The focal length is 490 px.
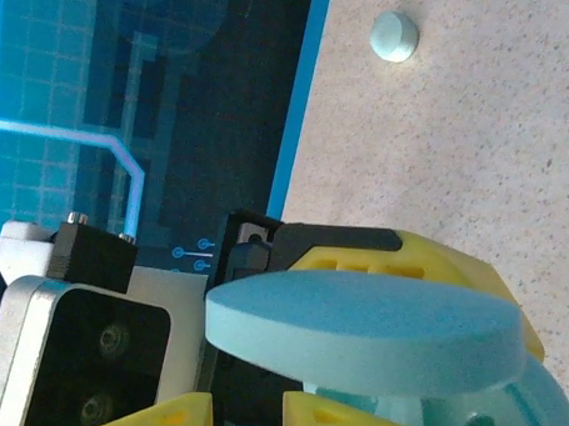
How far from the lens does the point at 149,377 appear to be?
0.421ft

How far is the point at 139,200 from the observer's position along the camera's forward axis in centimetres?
72.4

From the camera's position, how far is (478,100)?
0.434 meters

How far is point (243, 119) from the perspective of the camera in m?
0.760

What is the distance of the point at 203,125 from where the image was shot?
2.417 feet

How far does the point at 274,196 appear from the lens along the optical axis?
0.791 m

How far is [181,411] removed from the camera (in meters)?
0.078

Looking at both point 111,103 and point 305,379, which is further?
point 111,103

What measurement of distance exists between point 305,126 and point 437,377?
65.8 cm

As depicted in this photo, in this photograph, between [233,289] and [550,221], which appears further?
[550,221]

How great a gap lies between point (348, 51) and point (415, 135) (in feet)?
0.615

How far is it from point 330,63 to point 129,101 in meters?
0.283

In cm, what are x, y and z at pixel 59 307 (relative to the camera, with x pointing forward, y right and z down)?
(10.6, -5.1, 2.2)

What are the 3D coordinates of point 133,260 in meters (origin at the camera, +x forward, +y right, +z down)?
(0.139, -0.044, 0.014)

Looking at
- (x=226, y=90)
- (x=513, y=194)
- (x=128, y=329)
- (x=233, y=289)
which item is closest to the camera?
(x=233, y=289)

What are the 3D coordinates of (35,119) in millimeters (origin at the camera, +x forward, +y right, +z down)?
(637, -336, -127)

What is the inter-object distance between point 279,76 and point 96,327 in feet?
2.280

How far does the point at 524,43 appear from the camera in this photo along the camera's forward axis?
15.82 inches

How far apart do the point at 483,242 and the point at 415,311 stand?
1.190 feet

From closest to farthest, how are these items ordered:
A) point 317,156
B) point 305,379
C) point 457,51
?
point 305,379 < point 457,51 < point 317,156

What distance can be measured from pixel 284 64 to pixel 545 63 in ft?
1.460

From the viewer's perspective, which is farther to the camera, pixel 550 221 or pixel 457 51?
pixel 457 51

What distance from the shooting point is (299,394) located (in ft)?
0.279
